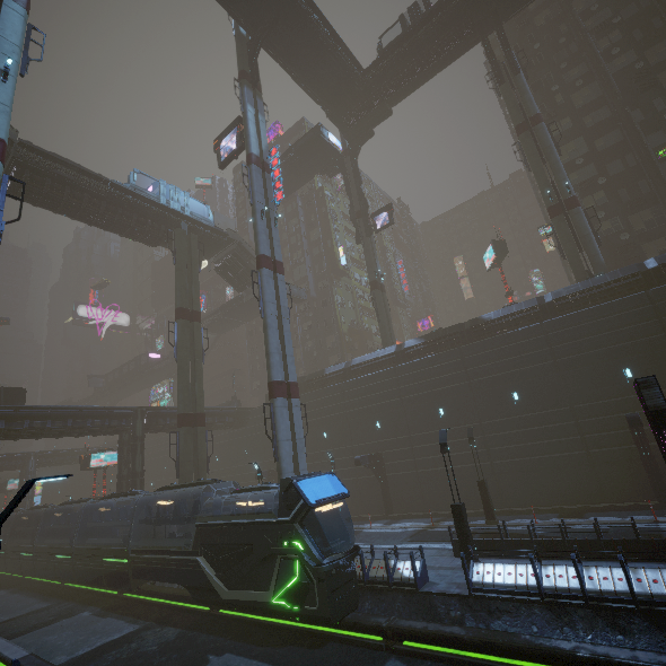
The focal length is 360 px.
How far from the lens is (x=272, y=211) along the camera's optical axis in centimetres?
2787

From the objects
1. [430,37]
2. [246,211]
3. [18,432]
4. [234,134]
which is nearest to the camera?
[18,432]

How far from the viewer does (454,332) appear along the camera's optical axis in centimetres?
2960

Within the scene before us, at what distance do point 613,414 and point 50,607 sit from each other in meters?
37.8

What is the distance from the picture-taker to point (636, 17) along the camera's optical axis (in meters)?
35.0

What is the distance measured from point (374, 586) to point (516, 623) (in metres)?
5.45

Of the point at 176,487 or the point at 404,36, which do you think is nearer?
the point at 176,487

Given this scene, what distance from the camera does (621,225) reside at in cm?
3168

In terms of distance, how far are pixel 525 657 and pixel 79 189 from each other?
1543 inches

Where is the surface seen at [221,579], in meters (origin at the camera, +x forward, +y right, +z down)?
(15.59, -4.82, 10.71)

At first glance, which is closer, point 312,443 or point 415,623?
point 415,623

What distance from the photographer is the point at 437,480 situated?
2820cm

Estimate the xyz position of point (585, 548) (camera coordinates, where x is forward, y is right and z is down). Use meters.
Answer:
(13.74, 9.76, 8.33)

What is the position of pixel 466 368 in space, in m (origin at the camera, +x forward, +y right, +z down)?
(28.47, 10.61, 2.84)

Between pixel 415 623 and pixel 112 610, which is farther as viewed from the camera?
pixel 112 610

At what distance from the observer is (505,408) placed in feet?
85.6

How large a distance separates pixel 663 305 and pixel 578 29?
111ft

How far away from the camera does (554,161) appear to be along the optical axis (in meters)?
30.8

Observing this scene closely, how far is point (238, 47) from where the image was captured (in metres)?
32.0

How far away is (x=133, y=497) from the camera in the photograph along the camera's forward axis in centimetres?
3051

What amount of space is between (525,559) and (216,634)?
527 inches

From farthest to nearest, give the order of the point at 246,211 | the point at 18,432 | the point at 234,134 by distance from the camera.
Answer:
the point at 246,211 → the point at 234,134 → the point at 18,432

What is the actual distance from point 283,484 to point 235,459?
103ft
